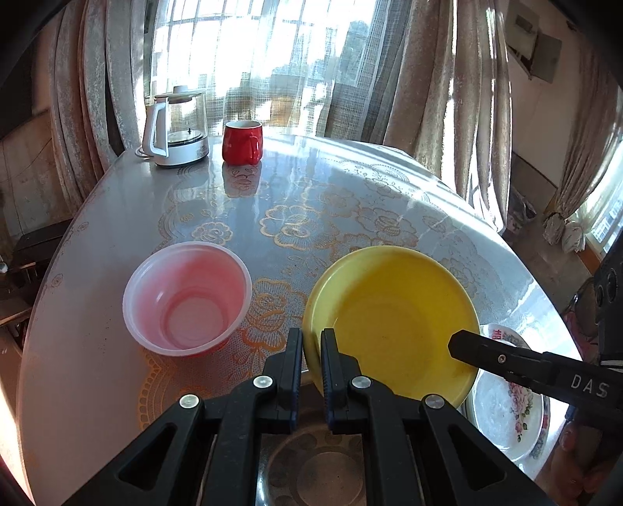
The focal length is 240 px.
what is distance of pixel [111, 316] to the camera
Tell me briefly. Roughly 19.0 cm from the viewpoint.
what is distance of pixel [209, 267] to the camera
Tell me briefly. Roughly 21.6 cm from the viewpoint.
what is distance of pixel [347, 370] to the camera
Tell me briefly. Roughly 8.6 cm from the viewpoint.
